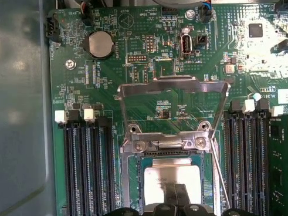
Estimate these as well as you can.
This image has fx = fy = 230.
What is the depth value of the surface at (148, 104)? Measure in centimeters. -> 18.2
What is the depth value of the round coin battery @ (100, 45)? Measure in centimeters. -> 18.0
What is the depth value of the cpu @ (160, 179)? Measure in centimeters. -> 17.1
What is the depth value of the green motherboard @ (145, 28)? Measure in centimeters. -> 18.5
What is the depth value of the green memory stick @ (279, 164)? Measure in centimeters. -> 15.6
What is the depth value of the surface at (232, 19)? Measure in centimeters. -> 18.2
